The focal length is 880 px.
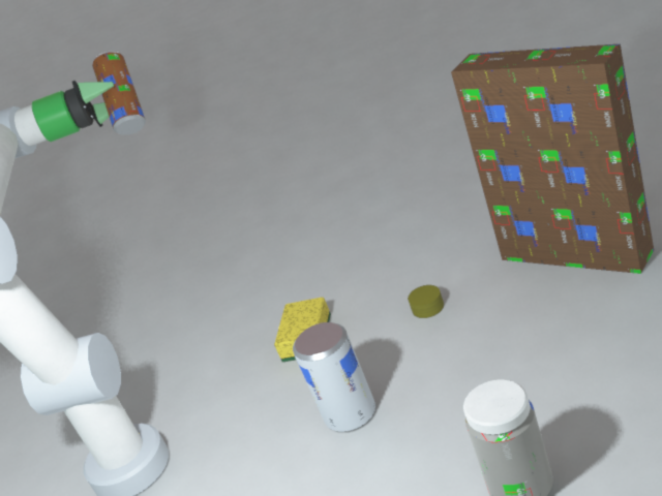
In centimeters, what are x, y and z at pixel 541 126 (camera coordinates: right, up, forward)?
(25.5, 14.7, 106.8)

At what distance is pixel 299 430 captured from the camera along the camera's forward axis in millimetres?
1081

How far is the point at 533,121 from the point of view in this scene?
1071mm

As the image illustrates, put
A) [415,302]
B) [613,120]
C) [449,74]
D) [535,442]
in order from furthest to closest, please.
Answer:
[449,74] > [415,302] > [613,120] > [535,442]

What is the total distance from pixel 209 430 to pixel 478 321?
37.5 centimetres

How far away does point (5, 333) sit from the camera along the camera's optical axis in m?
0.925

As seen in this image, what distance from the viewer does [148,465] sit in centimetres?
107.3

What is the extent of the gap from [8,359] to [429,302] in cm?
73.3

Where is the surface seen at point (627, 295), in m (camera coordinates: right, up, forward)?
(0.368, -0.058, 1.093)

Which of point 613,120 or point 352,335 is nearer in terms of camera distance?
point 613,120

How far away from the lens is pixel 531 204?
115.0 cm

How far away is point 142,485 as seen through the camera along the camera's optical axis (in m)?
1.073

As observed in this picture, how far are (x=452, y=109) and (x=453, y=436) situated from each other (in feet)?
2.878

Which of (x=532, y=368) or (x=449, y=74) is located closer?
(x=532, y=368)

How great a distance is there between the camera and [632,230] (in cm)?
108.5

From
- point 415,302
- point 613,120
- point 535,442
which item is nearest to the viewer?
point 535,442

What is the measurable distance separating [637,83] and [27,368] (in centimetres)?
112.8

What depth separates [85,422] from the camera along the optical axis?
1.037 m

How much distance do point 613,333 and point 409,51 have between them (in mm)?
1170

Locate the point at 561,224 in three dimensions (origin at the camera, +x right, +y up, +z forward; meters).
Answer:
(0.299, 0.030, 1.142)

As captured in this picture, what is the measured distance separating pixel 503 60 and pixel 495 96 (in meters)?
0.044

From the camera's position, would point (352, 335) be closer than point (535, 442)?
No

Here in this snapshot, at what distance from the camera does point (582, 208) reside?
1.107 metres
